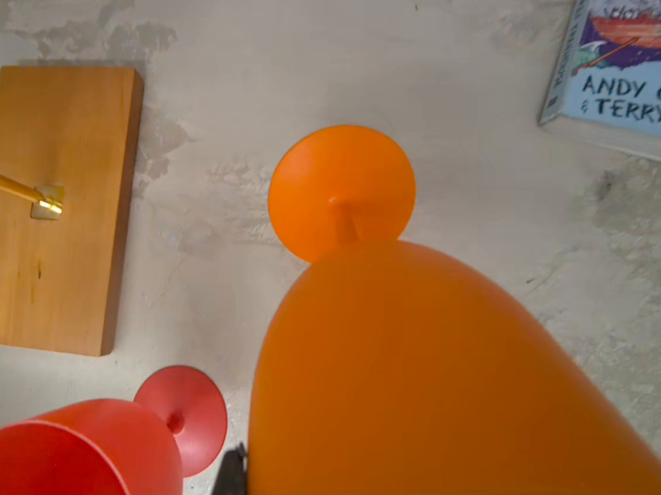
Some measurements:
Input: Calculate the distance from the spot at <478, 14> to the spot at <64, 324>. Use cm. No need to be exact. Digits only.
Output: 38
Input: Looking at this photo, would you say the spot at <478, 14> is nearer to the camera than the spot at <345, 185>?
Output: No.
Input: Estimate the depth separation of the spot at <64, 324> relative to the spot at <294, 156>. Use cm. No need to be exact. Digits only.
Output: 6
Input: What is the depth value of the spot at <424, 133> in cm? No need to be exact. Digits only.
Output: 32
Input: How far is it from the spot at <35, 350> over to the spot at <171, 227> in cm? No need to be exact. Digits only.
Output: 15
